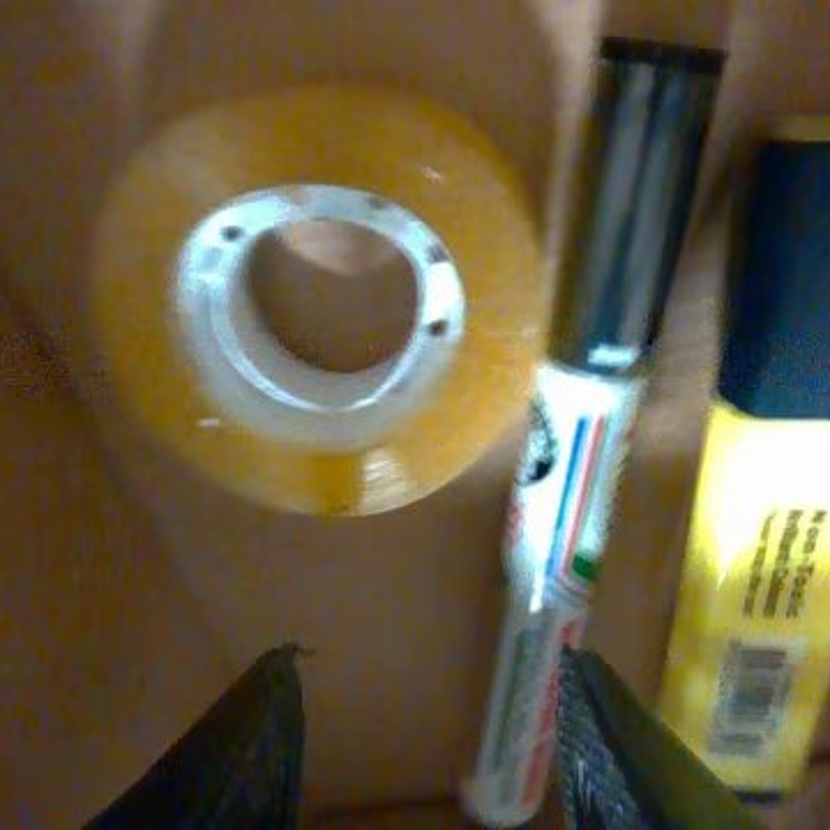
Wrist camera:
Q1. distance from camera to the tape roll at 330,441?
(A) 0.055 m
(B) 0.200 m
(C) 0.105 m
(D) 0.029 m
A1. C

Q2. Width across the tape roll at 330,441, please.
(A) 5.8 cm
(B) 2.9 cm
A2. A

